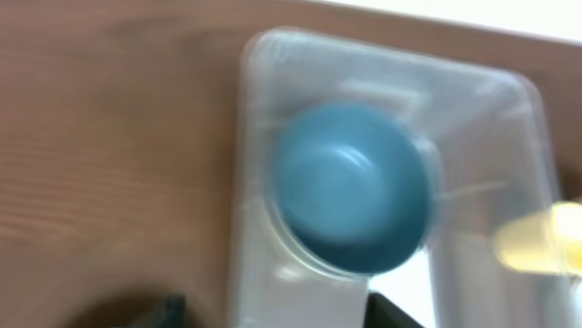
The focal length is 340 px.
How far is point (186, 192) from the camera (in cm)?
37.2
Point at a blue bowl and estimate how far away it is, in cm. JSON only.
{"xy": [350, 178], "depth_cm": 38.0}
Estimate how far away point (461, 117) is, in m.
0.379
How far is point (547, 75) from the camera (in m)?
0.547
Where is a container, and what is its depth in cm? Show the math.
Position in the image: (465, 108)
Edge pixels: (236, 203), (551, 203)
Size in pixels = 551 - 236 = 315 px
Actual size ≈ 33.7 cm
Distance = focal length × actual size / size in pixels = 340 × 33.7 / 315 = 36.4 cm
